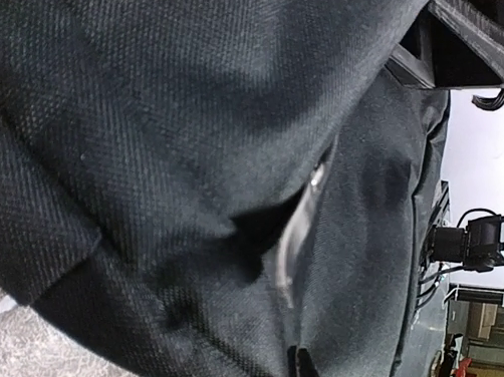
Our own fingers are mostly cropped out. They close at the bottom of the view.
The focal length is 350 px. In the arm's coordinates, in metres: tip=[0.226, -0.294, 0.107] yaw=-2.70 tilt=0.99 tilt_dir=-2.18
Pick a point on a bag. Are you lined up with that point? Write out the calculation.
Bag: pixel (161, 88)
Where the gripper would land if lowered vertically: (126, 295)
Error right in the picture ≈ -0.026 m (measured in the arm's xy plane; from this camera angle, the point appears right of the landing spot)
Error up in the picture ≈ 0.079 m
Picture right, in the arm's axes = (cos(yaw), sin(yaw)) = (cos(-2.70), sin(-2.70)) = (-0.904, -0.427)
Picture up, in the arm's axes = (-sin(yaw), cos(yaw)) = (0.427, -0.904)
Move = error right × picture right + error up × picture up = -0.026 × (-0.904, -0.427) + 0.079 × (0.427, -0.904) = (0.057, -0.060) m
Target = tip + move = (0.226, -0.294) + (0.057, -0.060) = (0.283, -0.354) m
Distance to move = √(0.057² + (-0.060)²) = 0.083 m
Lined up (within 0.02 m)? 0.083 ≥ 0.02, so no
